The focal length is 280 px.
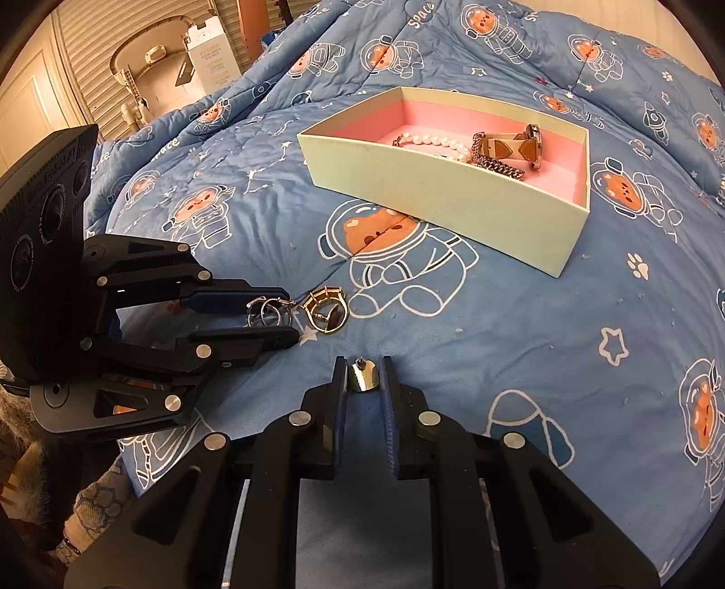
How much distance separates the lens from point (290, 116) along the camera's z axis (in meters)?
0.36

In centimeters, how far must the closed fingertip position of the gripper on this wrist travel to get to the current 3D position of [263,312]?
6.2

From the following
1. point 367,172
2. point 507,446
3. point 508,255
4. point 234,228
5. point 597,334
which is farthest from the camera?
point 234,228

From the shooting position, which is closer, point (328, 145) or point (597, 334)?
point (597, 334)

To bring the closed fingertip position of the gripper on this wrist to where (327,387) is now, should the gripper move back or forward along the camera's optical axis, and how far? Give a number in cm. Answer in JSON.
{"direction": "back", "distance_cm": 3.2}

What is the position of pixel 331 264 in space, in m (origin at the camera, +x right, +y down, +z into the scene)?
(-0.017, -0.016, 0.160)

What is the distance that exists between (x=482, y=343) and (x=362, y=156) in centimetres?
12.9

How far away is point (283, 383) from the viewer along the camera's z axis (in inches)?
4.65

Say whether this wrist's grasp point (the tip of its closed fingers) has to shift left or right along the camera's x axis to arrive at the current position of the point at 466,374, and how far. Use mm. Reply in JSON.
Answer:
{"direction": "right", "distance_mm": 42}

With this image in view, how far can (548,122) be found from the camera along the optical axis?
0.17 meters

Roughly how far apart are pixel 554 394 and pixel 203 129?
0.59 m

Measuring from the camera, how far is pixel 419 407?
87 mm

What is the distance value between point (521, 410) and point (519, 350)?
0.03m

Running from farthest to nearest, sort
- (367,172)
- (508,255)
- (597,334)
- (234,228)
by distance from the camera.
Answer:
1. (234,228)
2. (367,172)
3. (508,255)
4. (597,334)

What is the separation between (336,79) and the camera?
37.0 centimetres

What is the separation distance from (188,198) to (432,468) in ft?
1.08

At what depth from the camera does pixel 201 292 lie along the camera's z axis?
0.13m

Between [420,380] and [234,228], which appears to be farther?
[234,228]

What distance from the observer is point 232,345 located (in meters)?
0.12

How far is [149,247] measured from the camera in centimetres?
12.8

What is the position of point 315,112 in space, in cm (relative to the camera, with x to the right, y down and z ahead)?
(-6.8, -26.3, 34.3)

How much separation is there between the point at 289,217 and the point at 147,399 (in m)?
0.15

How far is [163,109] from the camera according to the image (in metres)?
0.91

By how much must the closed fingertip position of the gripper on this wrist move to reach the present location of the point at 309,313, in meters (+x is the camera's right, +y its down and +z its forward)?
(-0.028, -0.026, 0.010)

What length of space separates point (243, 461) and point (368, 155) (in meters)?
0.17

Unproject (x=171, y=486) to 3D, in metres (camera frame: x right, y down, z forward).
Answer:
(-0.047, 0.048, 0.044)
